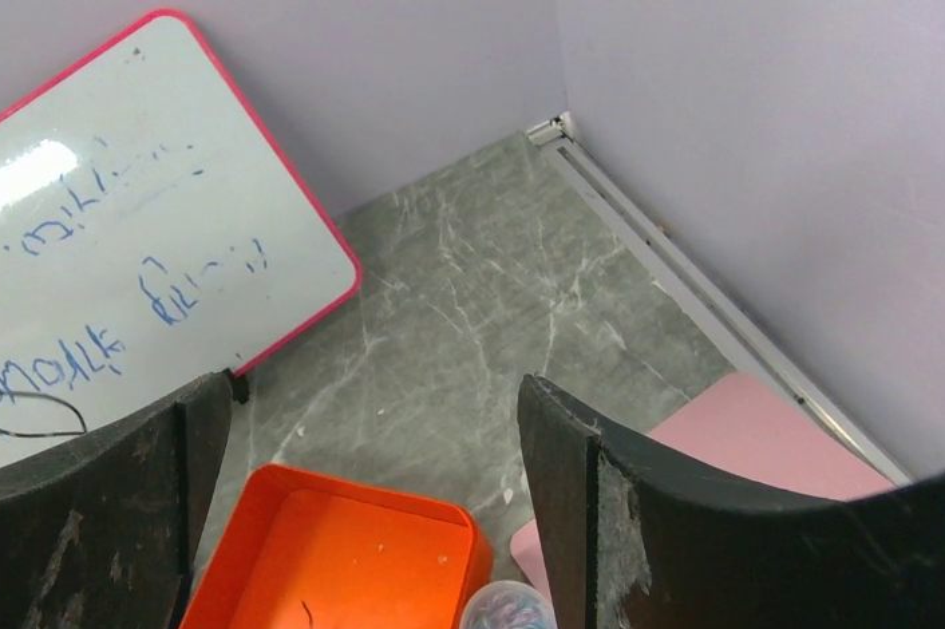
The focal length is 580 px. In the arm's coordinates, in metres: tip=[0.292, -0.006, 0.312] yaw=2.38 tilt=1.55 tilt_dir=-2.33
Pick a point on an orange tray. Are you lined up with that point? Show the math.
Orange tray: pixel (352, 564)
Where the gripper would land if it went straight down: (523, 614)
Error right in the image: about -0.127 m
Error up in the image: about 0.050 m
Image right, in the arm's axes = (cos(yaw), sin(yaw)) = (cos(2.38), sin(2.38)) = (-0.724, 0.690)
Image up, in the arm's axes = (-sin(yaw), cos(yaw)) = (-0.690, -0.724)
Move = error right * image right + error up * image up = -0.127 * (-0.724, 0.690) + 0.050 * (-0.690, -0.724) = (0.057, -0.124) m
Target = tip + move = (0.292, -0.006) + (0.057, -0.124) = (0.349, -0.130) m
Length of the move = sqrt(0.057^2 + (-0.124)^2) = 0.136 m
Lined up (within 0.02 m)? 0.136 >= 0.02, so no
